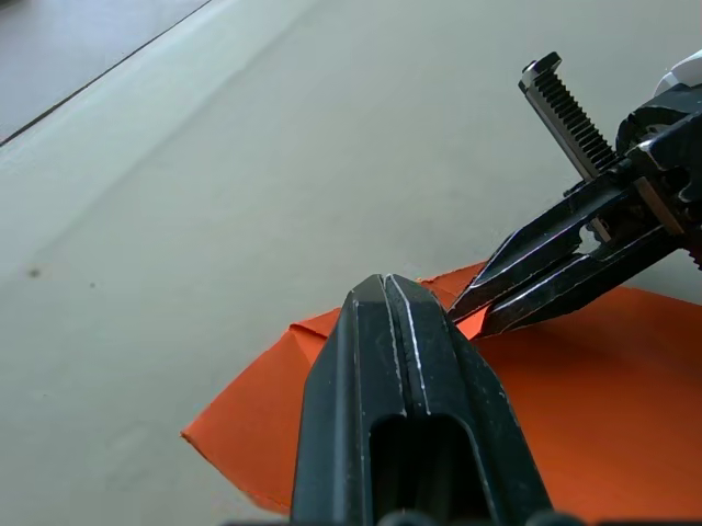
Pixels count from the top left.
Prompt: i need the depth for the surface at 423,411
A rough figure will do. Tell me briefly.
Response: Roughly 6 cm.

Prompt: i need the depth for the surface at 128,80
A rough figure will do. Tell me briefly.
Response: Roughly 21 cm.

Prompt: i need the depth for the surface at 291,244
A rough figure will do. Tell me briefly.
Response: Roughly 17 cm.

